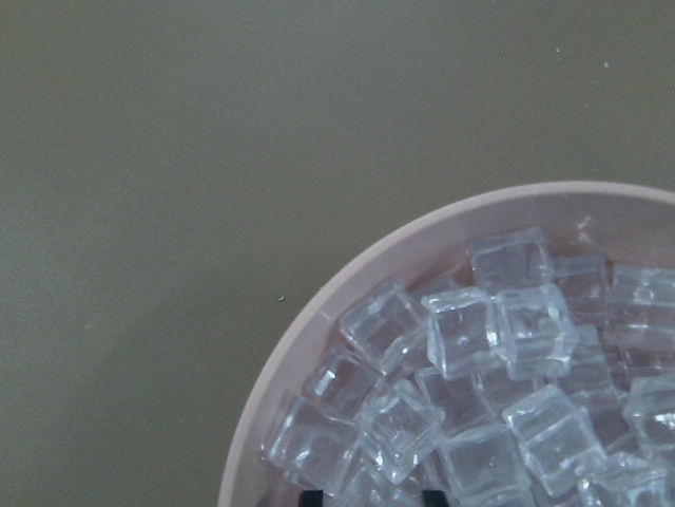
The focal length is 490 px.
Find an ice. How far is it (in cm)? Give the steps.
Position in the image: (540, 337)
Edges: (532, 288), (544, 375)
Size in the image = sqrt((544 - 532)^2 + (375 - 288)^2) = 88 px
Physical size ≈ 3.0 cm
Depth = focal length * physical size / size in the image = 490 * 3.0 / 88 = 16.7 cm
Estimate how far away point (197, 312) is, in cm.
24.1
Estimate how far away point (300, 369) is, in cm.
15.3
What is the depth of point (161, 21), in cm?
27.3
